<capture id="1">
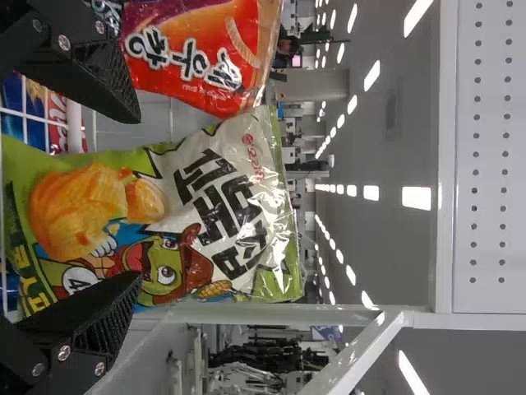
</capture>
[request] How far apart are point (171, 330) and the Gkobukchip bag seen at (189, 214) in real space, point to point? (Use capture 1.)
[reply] 121.1 inches.
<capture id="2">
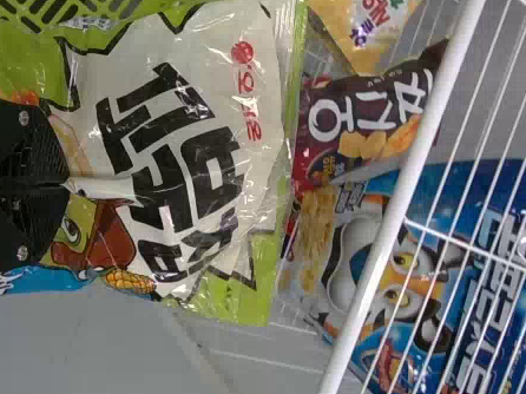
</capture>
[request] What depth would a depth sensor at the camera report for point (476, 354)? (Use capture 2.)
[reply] 16.9 inches.
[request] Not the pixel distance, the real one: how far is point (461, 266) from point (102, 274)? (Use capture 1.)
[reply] 11.6 inches.
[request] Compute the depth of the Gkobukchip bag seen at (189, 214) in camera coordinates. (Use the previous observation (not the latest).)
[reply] 9.4 inches.
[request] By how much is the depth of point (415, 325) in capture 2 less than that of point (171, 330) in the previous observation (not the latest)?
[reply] 97.9 inches.
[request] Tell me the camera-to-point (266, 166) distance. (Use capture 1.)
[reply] 10.6 inches.
